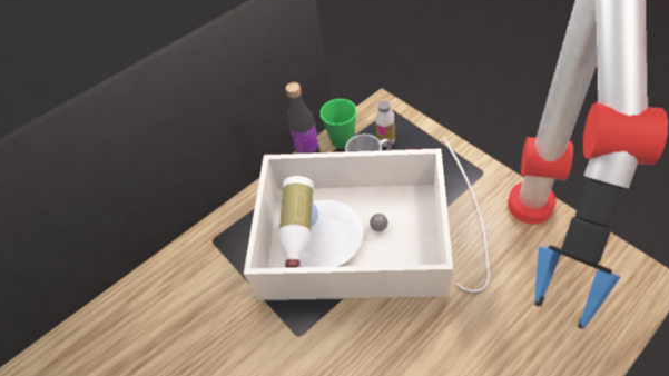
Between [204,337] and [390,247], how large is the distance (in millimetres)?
430

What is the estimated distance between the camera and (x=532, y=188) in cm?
104.7

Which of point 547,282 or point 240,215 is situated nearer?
point 547,282

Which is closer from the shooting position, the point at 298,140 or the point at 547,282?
the point at 547,282

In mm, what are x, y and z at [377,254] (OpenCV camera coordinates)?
(97, 146, 1108)

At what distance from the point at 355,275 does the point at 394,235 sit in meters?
0.20

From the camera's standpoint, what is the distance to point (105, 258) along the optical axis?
144.9cm

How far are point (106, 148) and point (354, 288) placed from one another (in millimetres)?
700

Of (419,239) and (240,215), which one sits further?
(240,215)

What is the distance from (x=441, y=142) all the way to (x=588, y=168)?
0.60 m

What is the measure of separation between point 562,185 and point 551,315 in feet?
4.43

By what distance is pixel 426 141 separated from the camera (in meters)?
1.29

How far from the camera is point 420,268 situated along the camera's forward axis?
0.94 m

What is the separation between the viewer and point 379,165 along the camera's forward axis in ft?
3.79

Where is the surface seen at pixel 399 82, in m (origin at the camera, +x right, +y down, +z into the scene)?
(0.348, -0.563, 2.690)

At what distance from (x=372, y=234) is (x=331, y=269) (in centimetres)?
20.4

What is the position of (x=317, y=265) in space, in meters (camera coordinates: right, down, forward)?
(-0.035, 0.167, 1.093)

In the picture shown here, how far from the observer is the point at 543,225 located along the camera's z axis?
1.11 m

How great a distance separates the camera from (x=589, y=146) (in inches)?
27.09

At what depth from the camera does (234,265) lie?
3.738 feet

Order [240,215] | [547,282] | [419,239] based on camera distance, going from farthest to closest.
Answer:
[240,215] → [419,239] → [547,282]

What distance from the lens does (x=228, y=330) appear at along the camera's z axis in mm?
1049

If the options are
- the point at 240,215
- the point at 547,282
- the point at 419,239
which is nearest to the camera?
the point at 547,282
